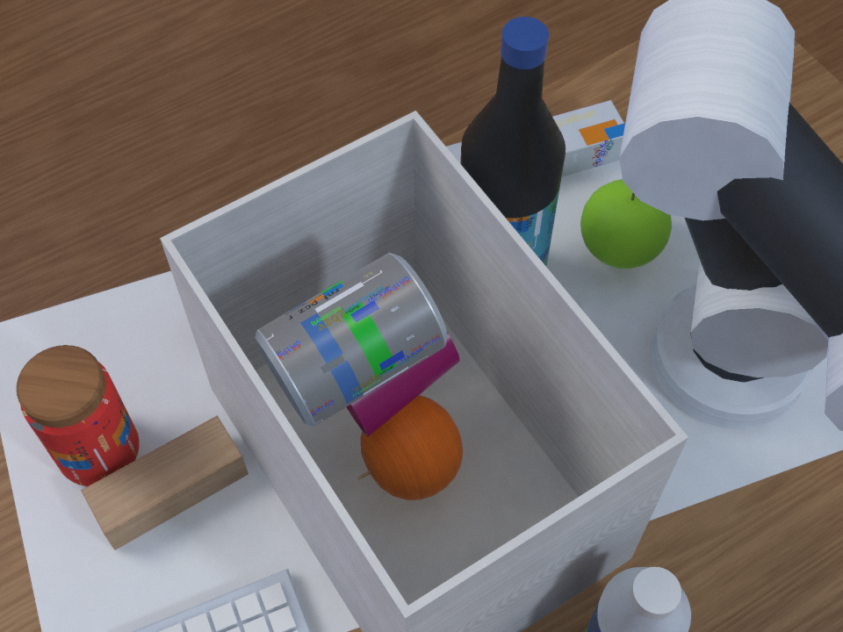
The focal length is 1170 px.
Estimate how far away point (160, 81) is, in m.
1.979
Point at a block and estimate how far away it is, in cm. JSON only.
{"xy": [165, 482], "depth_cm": 88.0}
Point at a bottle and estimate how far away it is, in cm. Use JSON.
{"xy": [642, 603], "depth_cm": 72.3}
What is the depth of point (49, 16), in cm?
205.6
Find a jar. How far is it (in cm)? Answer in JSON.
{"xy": [76, 413], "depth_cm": 81.6}
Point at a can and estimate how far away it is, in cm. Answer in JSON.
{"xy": [352, 338], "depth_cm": 74.4}
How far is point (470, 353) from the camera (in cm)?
97.0
